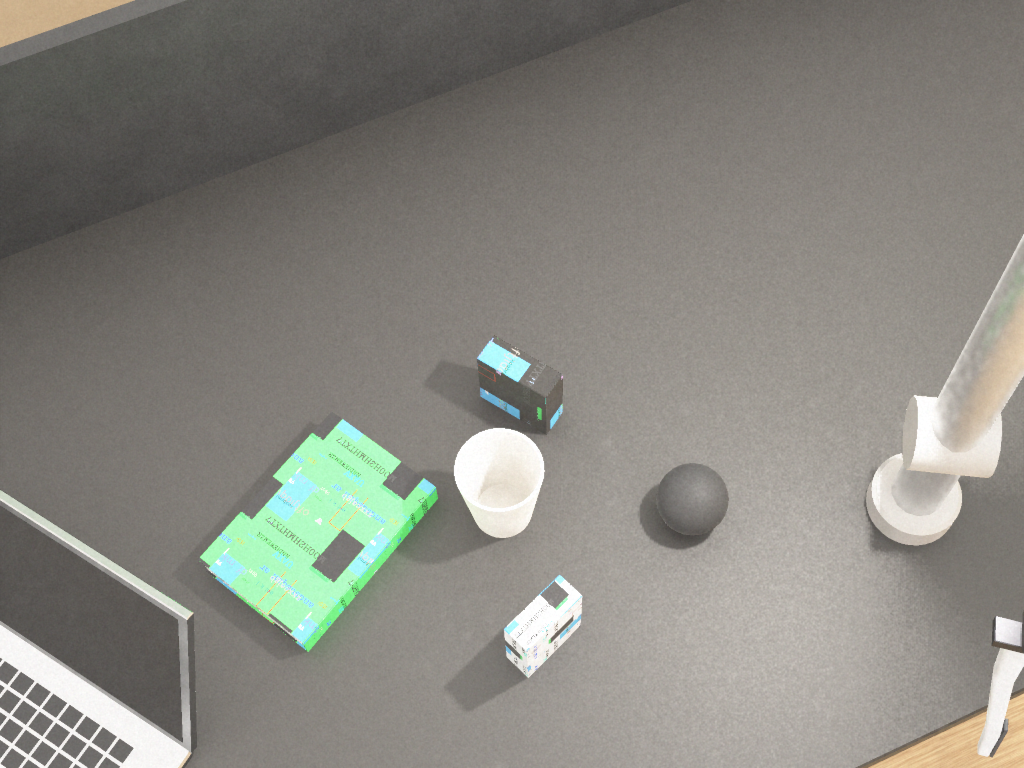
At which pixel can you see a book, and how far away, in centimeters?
(319, 530), 136.2 centimeters

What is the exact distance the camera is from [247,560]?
1.351 metres

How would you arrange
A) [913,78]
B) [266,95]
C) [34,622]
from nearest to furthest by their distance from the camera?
[34,622] → [266,95] → [913,78]

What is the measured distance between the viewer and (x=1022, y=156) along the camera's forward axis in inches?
61.34

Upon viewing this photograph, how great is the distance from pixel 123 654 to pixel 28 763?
0.502ft

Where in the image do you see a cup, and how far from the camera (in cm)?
(500, 480), 139.9 cm

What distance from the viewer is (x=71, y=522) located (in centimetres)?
140.4

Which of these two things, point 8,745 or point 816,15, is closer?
point 8,745

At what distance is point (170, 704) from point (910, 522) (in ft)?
2.223

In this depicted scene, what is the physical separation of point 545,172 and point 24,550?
66.7cm

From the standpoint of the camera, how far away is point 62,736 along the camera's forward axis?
130.1 centimetres

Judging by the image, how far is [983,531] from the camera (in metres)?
1.377

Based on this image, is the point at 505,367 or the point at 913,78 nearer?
the point at 505,367

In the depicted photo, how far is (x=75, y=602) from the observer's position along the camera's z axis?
122.6 cm

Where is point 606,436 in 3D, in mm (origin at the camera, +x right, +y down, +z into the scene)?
(92, 51, 1429)

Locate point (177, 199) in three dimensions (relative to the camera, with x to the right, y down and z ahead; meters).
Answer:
(-0.355, -0.196, 1.561)

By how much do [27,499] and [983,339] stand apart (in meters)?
0.891

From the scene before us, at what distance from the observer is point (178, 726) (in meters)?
1.271

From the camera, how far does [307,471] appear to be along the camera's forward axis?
1.388 meters
